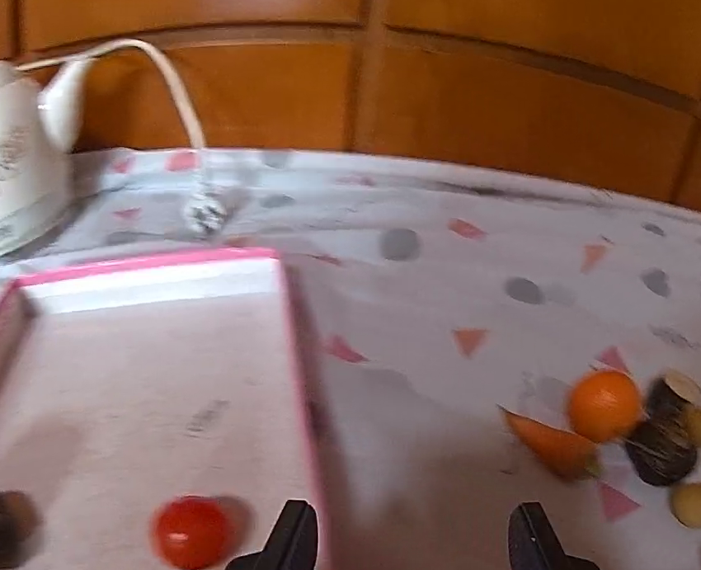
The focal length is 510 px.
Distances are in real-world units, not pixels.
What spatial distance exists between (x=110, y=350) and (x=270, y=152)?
27.1 cm

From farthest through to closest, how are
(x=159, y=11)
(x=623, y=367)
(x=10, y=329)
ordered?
(x=159, y=11) → (x=623, y=367) → (x=10, y=329)

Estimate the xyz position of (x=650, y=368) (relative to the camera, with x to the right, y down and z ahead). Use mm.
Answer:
(207, 51, 303)

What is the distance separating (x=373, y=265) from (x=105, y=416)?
0.215 meters

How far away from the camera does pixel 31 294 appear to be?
11.56 inches

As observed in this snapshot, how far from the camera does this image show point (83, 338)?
0.280m

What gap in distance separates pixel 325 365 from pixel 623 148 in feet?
1.460

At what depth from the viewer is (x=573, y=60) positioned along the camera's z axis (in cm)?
46.0

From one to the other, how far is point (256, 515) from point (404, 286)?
202 mm

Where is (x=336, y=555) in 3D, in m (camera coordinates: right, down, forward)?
(-0.008, 0.104, 0.177)

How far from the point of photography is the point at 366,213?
1.452 feet

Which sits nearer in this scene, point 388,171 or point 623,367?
point 623,367

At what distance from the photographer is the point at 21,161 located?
0.346 m

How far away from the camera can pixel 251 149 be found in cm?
48.2

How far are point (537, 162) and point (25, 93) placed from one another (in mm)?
508

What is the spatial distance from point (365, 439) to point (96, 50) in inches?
18.29

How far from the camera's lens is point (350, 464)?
0.217 m

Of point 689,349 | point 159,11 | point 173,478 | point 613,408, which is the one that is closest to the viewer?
point 173,478

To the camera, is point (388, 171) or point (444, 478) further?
point (388, 171)

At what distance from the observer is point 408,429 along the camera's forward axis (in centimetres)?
23.9

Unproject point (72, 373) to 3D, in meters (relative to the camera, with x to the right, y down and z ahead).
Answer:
(-0.160, 0.043, 0.254)

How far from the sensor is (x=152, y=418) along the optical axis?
23.0 cm

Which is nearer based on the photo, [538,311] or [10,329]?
[10,329]
